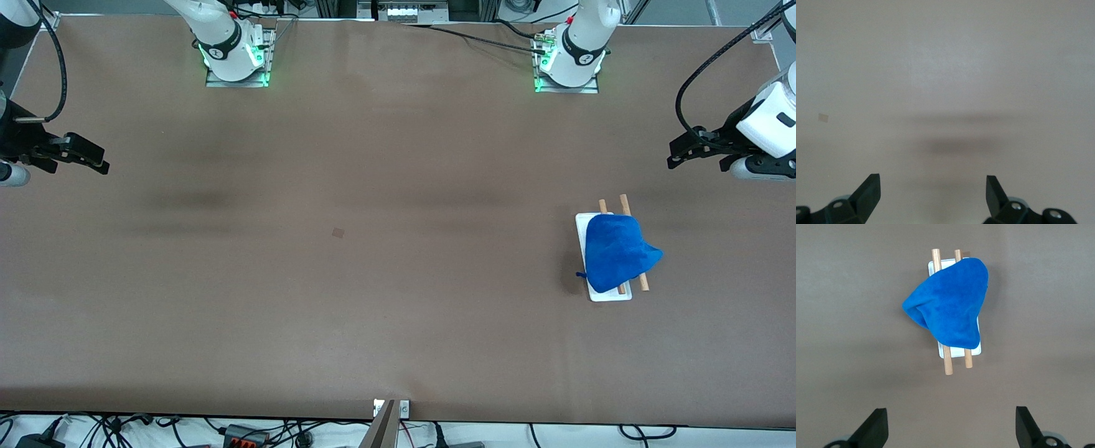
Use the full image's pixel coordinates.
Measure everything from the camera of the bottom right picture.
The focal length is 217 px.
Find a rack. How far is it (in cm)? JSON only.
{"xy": [948, 366], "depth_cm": 42.6}
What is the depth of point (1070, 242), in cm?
52.2
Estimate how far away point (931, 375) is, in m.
0.561
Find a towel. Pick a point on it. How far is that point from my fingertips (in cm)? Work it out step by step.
Where the fingertips would meet: pixel (952, 411), depth ≈ 16.4 cm
Towel: pixel (948, 307), depth ≈ 39.7 cm
Forward = object depth − fingertip depth = 39.7 − 16.4 = 23.3 cm
Right of the fingertips ≈ -2.2 cm
Down from the fingertips ≈ -10.2 cm
Straight-line distance = √(forward² + right² + down²) = √(23.3² + (-2.2)² + (-10.2)²) = 25.5 cm
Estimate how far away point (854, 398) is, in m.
0.566
